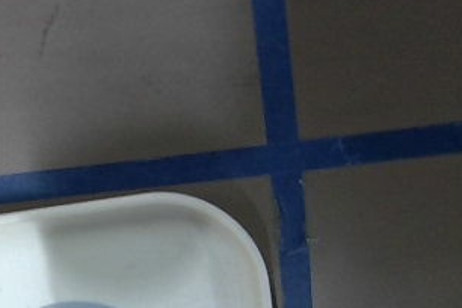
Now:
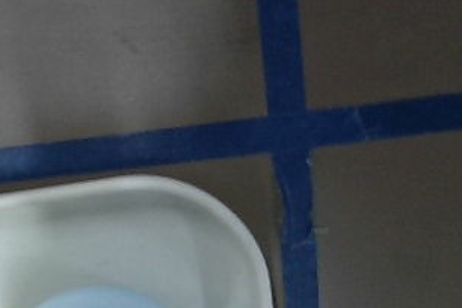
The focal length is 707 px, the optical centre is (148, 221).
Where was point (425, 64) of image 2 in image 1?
[395, 103]
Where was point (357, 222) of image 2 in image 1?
[342, 233]
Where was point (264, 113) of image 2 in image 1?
[264, 143]
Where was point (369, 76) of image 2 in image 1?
[349, 112]
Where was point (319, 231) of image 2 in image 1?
[311, 241]
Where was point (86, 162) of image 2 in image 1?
[117, 182]
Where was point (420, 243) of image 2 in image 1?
[396, 252]
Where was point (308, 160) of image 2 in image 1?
[301, 181]
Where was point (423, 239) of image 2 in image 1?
[398, 248]
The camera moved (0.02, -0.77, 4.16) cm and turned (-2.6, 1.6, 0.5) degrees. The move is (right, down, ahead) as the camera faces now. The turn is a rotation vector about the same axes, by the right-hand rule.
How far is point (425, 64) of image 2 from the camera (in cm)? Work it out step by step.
In image 1: (395, 103)
Lens distortion: small
Corrected for the turn = (395, 103) rotated by (2.6, -1.6, -0.5) degrees = (374, 69)
Parallax in x = 374 - 425 = -51 px
Pixels from centre = 374 - 148 = 226 px
Depth = (focal length * move right - pixels from centre * move ahead) / parallax = (707 * 0.02 - 226 * 4.16) / (-51) = (14.14 - 940.16) / (-51) = -926.02 / (-51) = 18.2 cm
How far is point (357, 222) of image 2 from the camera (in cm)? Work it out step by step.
In image 1: (342, 233)
Lens distortion: small
Corrected for the turn = (342, 233) rotated by (2.6, -1.6, -0.5) degrees = (321, 199)
Parallax in x = 321 - 357 = -36 px
Pixels from centre = 321 - 148 = 173 px
Depth = (focal length * move right - pixels from centre * move ahead) / parallax = (707 * 0.02 - 173 * 4.16) / (-36) = (14.14 - 719.68) / (-36) = -705.54 / (-36) = 19.6 cm
